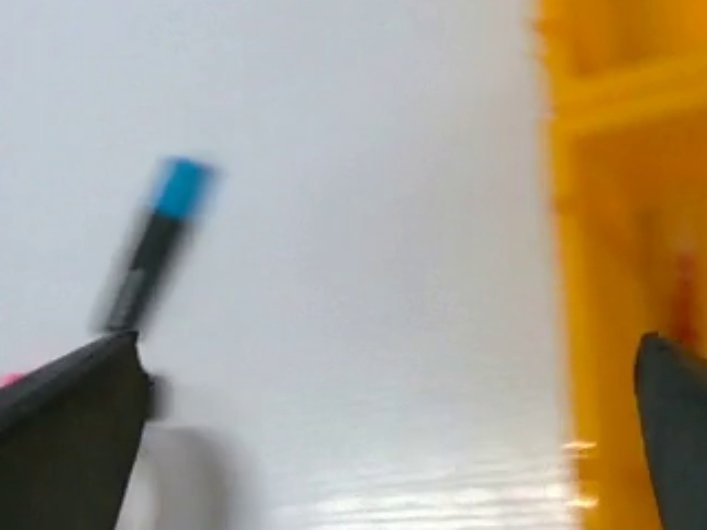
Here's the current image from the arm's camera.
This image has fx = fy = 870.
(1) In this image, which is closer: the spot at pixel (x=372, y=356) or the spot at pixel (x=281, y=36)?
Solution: Going with the spot at pixel (x=372, y=356).
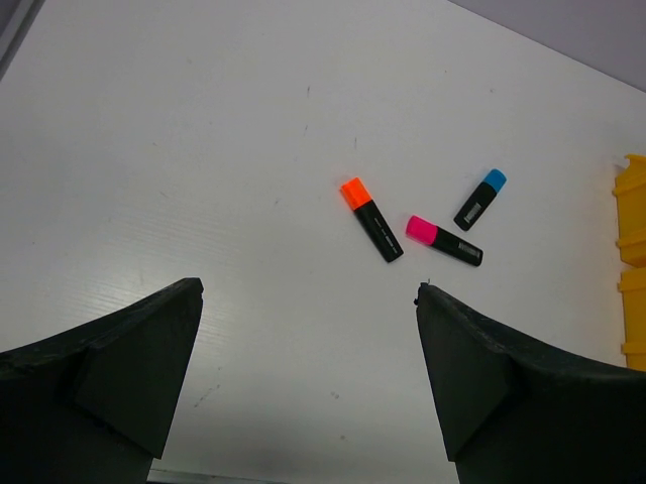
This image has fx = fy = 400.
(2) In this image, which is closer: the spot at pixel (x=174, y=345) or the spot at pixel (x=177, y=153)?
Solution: Going with the spot at pixel (x=174, y=345).
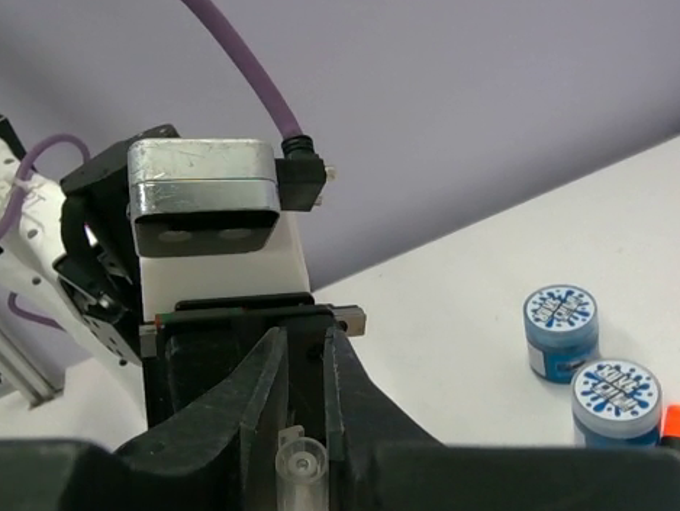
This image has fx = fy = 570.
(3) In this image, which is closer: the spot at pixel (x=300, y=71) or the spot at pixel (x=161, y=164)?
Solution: Going with the spot at pixel (x=161, y=164).
